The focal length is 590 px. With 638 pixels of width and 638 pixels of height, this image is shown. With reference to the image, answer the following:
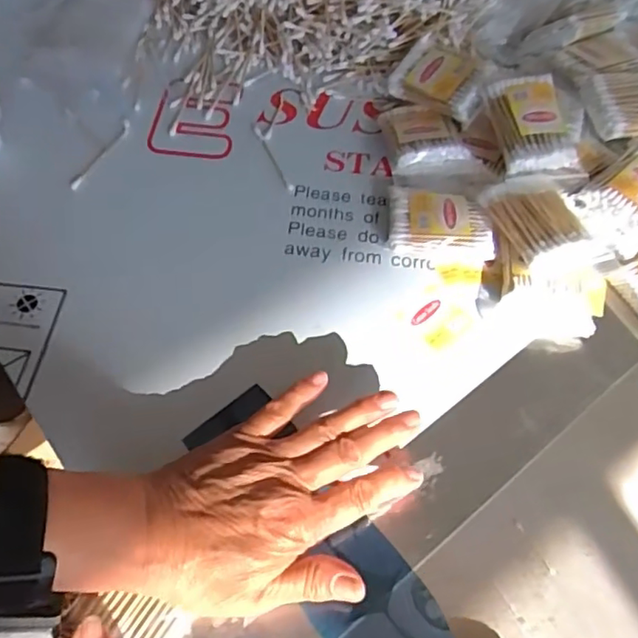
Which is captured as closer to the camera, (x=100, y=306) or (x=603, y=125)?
(x=100, y=306)

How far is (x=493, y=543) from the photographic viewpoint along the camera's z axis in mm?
775

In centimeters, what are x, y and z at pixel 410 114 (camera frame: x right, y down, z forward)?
(7.5, -16.6, 48.0)

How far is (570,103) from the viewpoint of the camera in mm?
482

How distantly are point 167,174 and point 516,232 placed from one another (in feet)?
0.89

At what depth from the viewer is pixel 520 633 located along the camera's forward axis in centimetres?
73.1

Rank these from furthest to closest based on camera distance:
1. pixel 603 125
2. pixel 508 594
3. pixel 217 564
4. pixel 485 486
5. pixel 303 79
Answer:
1. pixel 508 594
2. pixel 303 79
3. pixel 603 125
4. pixel 485 486
5. pixel 217 564

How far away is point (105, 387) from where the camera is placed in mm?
386

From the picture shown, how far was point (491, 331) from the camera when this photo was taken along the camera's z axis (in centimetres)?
41.2

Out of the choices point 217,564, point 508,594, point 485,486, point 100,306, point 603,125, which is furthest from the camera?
point 508,594

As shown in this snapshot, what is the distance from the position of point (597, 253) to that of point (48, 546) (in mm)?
377

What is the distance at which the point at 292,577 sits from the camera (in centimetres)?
29.7

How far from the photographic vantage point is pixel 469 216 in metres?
0.44

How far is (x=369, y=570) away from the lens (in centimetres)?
33.9

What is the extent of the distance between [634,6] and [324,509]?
1.772 ft

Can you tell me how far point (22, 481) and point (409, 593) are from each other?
0.693 ft

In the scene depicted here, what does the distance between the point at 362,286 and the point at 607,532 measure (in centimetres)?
58.1

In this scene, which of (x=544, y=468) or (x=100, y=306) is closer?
(x=100, y=306)

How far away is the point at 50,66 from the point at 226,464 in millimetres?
391

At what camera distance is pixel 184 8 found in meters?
0.56

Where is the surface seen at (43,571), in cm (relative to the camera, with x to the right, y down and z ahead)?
(-12.0, 11.0, 25.7)

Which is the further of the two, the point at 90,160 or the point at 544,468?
the point at 544,468

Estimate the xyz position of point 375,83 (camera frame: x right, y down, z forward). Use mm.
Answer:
(49, -205, 517)
